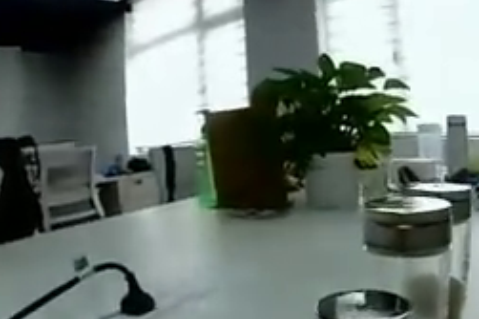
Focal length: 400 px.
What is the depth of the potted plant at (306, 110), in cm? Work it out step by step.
Physical span ≈ 33.4 cm
Edge pixels: (263, 82), (380, 159)
Span in the image = √((380 − 263)² + (159 − 82)²) = 140 px
Distance = focal length × physical span / span in the image = 400 × 33.4 / 140 = 95.4 cm
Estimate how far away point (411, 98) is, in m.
2.391
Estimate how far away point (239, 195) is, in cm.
103.1
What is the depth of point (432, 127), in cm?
178.5
